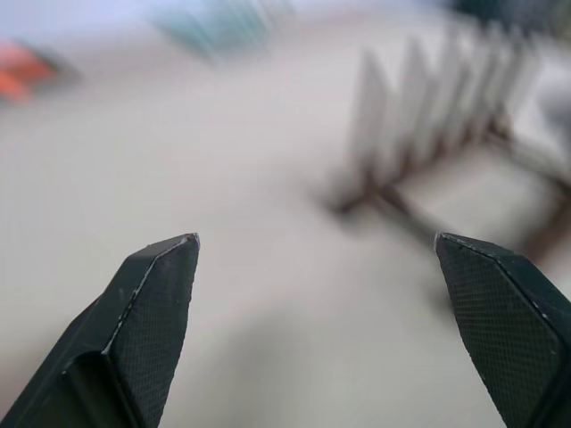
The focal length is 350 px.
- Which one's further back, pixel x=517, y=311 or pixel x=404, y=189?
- Pixel x=404, y=189.
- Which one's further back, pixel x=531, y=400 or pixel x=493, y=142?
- Pixel x=493, y=142.
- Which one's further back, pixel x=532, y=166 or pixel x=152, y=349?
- Pixel x=532, y=166.
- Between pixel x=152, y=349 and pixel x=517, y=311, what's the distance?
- 7.1 centimeters.
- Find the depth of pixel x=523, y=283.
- 6.8 centimeters.
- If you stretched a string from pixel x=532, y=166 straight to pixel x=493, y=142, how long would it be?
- 3.6 centimeters.
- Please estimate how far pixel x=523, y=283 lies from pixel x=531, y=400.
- 2.1 centimeters.
